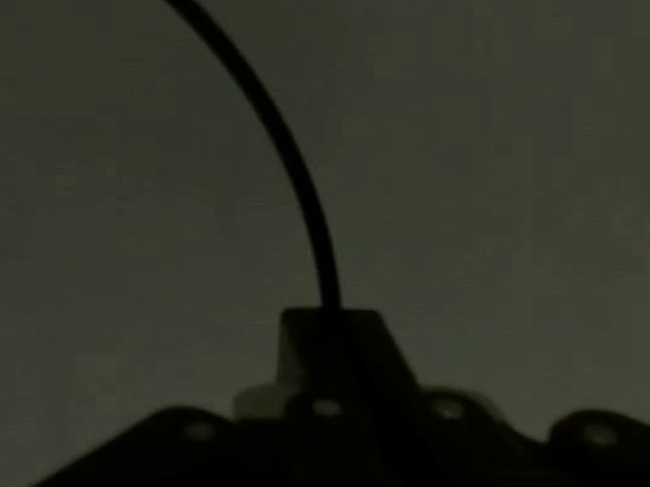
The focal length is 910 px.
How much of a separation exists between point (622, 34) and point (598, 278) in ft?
0.19

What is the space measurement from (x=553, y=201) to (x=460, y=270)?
26mm

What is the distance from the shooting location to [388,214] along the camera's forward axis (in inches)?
8.32

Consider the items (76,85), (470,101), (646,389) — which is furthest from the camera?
(646,389)

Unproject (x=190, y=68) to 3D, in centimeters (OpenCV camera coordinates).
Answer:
(-2.8, -3.6, 18.8)

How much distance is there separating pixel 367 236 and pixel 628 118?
62 millimetres

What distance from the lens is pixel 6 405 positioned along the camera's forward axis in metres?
0.21

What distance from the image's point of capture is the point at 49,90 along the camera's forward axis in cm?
18.0

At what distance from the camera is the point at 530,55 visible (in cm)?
20.2

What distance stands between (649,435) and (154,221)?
0.11m

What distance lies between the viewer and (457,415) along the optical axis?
0.13 meters

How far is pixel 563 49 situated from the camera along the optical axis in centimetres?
20.3

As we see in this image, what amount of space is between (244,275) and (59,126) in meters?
0.05

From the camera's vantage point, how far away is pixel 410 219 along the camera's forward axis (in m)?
0.21

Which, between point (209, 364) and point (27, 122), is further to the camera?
point (209, 364)

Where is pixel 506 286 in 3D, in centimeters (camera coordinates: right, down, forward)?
(4.2, 1.0, 22.7)

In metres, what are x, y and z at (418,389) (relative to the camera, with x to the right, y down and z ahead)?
(0.013, 0.022, 0.139)

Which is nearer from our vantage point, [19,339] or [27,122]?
[27,122]

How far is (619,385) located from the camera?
24.9cm

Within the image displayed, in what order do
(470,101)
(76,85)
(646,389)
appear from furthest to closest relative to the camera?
(646,389) → (470,101) → (76,85)

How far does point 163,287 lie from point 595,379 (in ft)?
0.38

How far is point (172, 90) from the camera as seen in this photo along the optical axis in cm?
18.7

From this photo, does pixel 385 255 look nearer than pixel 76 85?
No
